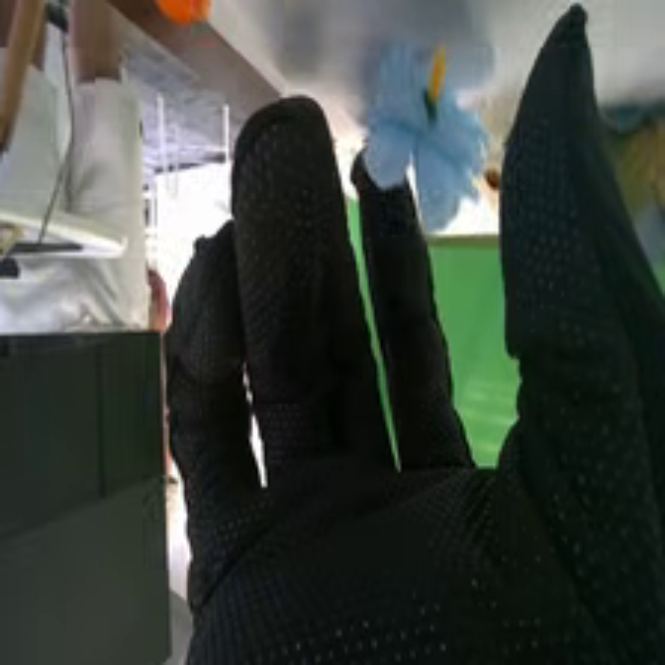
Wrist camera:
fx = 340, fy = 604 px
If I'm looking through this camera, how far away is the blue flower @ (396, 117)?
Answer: 10.9cm
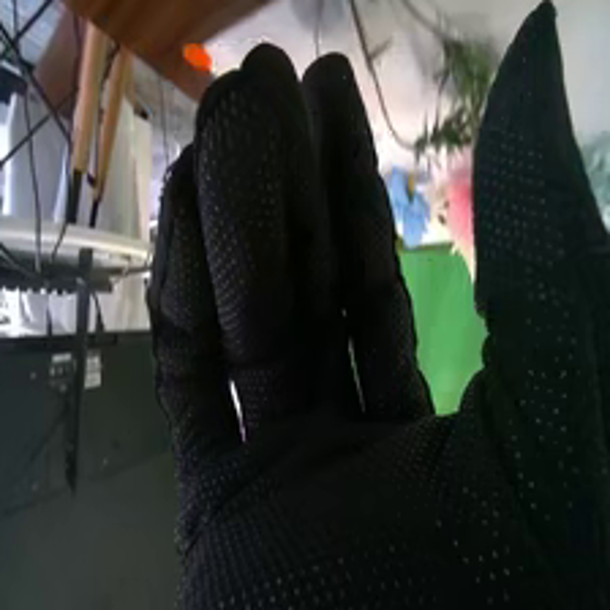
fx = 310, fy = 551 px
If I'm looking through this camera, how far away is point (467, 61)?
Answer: 15.3cm
